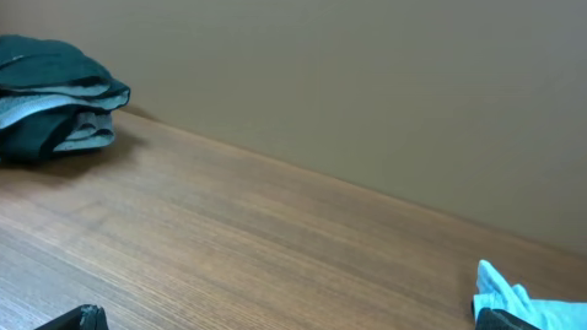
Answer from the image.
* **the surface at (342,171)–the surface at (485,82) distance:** 0.24 m
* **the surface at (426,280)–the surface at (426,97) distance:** 0.26 m
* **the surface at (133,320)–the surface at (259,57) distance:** 0.44 m
